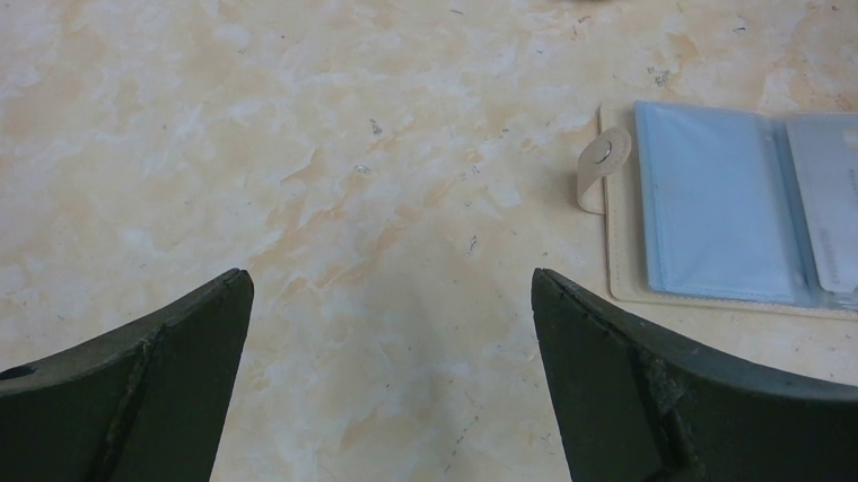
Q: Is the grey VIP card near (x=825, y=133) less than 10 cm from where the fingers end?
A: no
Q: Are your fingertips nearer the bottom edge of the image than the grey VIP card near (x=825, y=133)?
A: yes
